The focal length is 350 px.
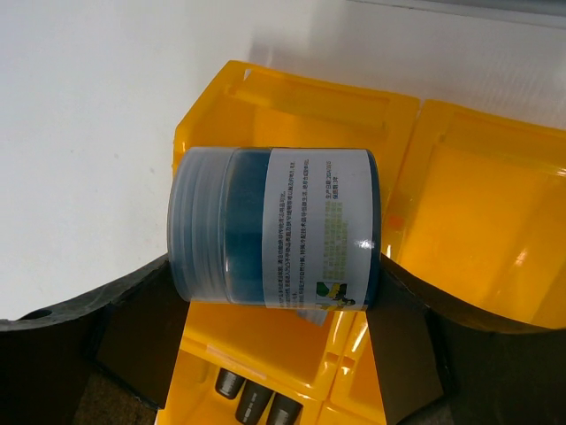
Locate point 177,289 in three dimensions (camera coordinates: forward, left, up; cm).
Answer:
(12.2, 4.0, -2.8)

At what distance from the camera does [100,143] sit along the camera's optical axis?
316 millimetres

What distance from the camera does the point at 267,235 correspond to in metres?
0.110

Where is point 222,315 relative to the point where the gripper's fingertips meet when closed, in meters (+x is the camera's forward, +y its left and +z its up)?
(0.092, 0.042, -0.054)

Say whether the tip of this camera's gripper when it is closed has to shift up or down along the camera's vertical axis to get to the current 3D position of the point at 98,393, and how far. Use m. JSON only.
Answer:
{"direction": "down", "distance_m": 0.021}

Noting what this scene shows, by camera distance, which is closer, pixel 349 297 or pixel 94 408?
pixel 94 408

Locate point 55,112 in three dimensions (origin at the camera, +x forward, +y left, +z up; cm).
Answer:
(32.4, 22.2, 9.2)

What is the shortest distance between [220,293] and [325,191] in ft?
0.164

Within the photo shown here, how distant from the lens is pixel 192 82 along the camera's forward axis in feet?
0.870

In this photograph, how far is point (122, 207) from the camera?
328 mm

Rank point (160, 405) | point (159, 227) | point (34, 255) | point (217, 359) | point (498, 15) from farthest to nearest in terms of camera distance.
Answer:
point (34, 255), point (159, 227), point (217, 359), point (498, 15), point (160, 405)

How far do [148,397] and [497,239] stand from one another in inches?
8.47

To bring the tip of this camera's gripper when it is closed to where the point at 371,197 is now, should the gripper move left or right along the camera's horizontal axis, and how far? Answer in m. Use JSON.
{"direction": "right", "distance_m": 0.032}

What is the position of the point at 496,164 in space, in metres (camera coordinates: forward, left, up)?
(0.209, -0.125, 0.028)

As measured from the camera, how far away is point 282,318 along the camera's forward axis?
0.791ft

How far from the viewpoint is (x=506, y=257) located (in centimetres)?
22.2

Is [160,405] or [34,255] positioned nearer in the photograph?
[160,405]

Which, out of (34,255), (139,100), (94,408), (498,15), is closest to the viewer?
(94,408)

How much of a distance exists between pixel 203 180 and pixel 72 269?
13.68 inches

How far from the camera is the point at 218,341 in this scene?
0.227 meters

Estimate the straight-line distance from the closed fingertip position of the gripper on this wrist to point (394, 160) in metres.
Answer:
0.072

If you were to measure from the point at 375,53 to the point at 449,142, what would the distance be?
3.20 inches

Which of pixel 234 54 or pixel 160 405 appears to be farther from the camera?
pixel 234 54

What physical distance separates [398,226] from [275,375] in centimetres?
12.5

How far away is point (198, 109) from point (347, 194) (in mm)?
123

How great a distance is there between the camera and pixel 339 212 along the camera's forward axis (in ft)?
0.362

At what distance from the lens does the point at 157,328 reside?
4.17 inches
